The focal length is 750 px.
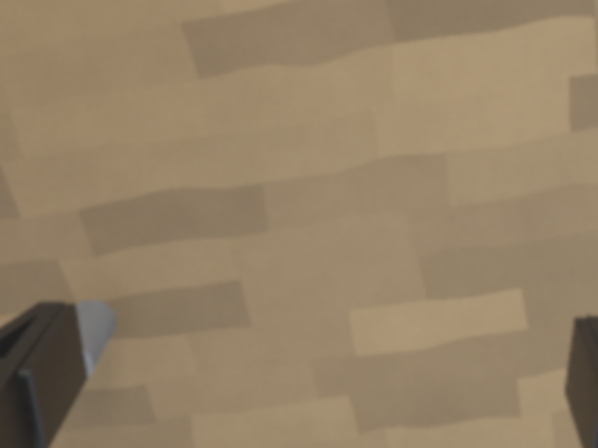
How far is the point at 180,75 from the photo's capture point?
0.27 meters

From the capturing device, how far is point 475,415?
1.065 ft

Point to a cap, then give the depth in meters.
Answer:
(95, 330), 0.300 meters

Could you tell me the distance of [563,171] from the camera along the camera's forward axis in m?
0.27

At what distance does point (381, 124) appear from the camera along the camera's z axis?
0.878 ft

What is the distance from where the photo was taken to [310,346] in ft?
1.03

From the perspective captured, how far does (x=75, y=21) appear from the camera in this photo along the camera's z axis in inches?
10.25
